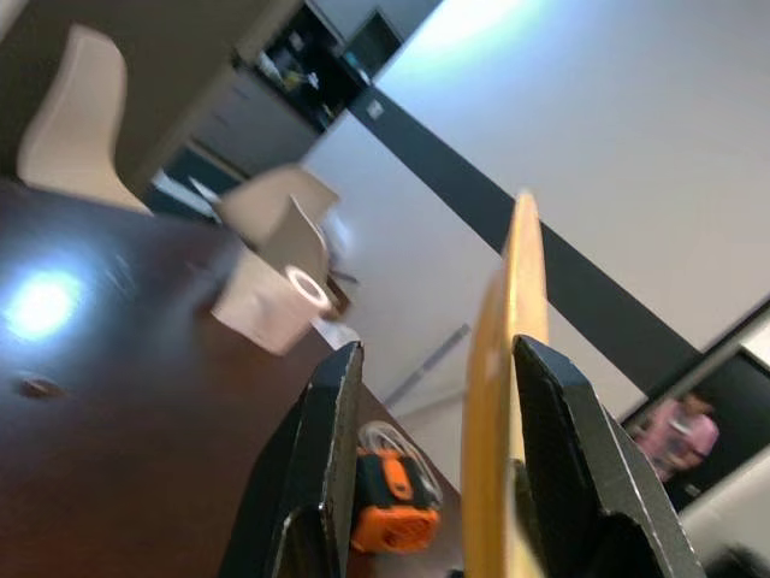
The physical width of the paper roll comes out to twelve centimetres.
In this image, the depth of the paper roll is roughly sixty-two centimetres.
